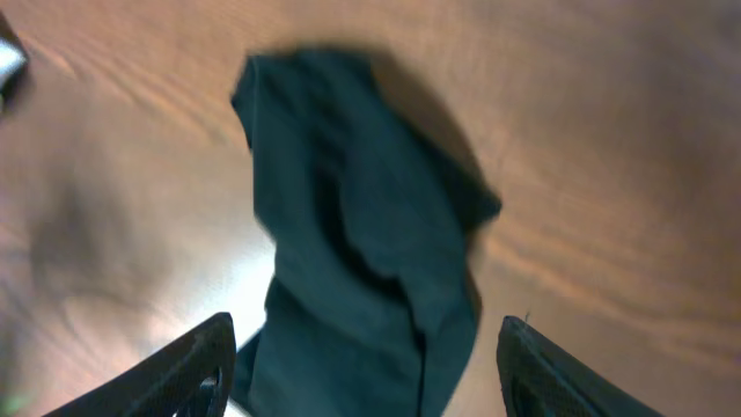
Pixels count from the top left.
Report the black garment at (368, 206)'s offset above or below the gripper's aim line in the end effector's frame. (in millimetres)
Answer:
Move 55 mm down.
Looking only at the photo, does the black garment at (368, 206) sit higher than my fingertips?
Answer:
Yes.
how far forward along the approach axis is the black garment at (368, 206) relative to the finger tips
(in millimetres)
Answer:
About 205 mm along the axis.
